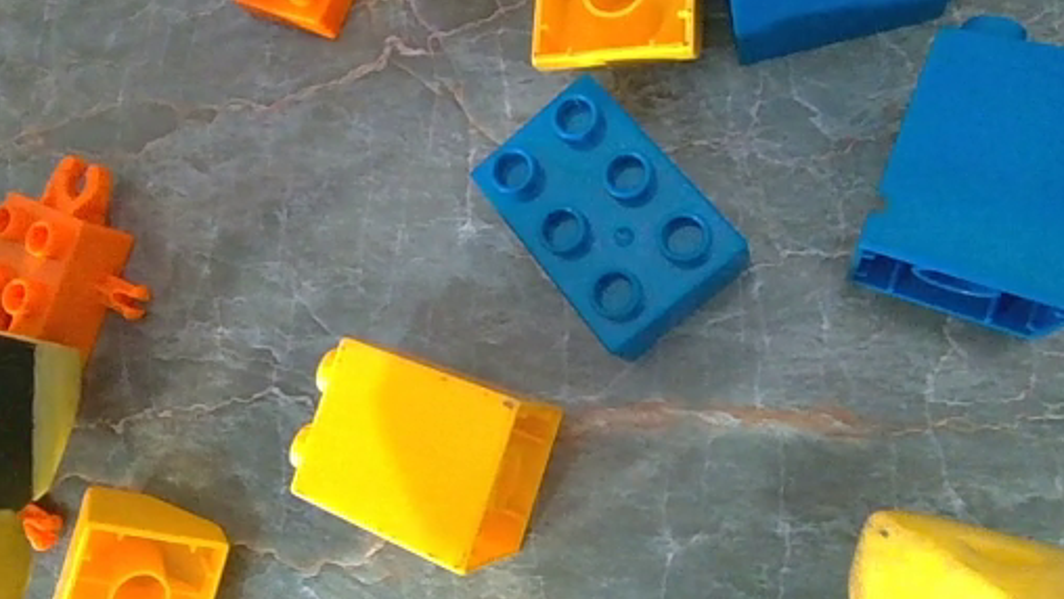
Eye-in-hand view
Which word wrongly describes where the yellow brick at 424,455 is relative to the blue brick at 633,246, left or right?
right
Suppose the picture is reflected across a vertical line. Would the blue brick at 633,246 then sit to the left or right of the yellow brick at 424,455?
left
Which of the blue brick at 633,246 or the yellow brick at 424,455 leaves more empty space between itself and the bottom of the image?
the blue brick
